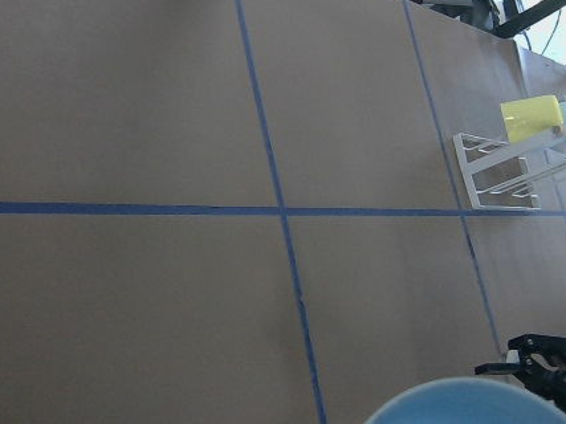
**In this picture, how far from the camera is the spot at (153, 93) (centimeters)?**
63.9

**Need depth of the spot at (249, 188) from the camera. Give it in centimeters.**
68.9

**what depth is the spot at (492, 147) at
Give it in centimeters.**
113.0

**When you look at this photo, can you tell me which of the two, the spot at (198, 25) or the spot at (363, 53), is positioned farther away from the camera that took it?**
spot at (363, 53)

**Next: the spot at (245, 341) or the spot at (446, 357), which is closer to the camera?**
spot at (245, 341)

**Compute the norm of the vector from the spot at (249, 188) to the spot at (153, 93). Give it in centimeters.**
14.7

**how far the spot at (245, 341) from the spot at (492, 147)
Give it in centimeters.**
70.7

